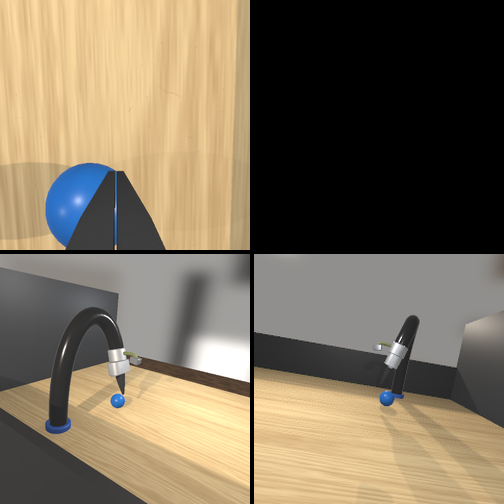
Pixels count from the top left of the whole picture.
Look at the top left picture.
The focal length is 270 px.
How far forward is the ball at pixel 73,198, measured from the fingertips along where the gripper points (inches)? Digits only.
0.6

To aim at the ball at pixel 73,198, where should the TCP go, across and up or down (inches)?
left by 1.1, then down by 1.1

